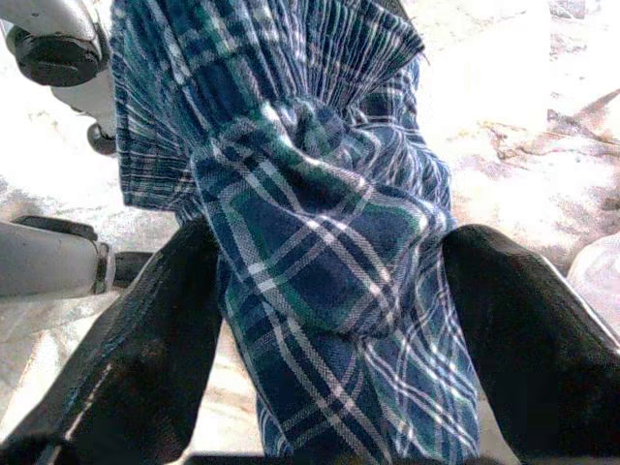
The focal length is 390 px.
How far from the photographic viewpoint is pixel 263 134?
7.6 centimetres

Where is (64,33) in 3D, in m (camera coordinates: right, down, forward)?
(-0.243, -0.194, 0.388)

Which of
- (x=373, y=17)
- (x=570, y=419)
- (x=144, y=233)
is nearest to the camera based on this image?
(x=570, y=419)

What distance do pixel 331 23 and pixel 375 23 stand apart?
0.01m

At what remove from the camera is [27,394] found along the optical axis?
0.70 m

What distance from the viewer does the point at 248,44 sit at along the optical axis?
0.237 ft

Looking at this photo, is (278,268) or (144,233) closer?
(278,268)

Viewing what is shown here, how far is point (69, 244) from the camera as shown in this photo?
0.40m

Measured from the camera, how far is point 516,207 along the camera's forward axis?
0.86 m

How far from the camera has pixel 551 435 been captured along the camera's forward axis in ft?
0.21

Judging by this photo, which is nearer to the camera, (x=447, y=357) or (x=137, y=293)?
(x=137, y=293)

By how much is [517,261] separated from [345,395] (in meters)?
0.04

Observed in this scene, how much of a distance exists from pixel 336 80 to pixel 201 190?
54 mm

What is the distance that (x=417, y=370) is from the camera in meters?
0.10

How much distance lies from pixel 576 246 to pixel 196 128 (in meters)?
1.00

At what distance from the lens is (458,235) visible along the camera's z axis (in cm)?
9.8

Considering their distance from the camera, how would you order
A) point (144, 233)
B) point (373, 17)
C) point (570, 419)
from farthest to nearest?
point (144, 233)
point (373, 17)
point (570, 419)

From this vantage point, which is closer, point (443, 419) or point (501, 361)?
point (501, 361)

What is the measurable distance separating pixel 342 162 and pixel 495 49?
1.02 meters

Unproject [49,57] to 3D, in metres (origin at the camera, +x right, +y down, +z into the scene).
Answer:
(-0.261, -0.173, 0.393)

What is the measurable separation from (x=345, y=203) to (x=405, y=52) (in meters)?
0.06

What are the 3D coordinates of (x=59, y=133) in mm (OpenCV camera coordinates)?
(-482, -186, 753)

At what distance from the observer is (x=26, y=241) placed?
1.099 feet
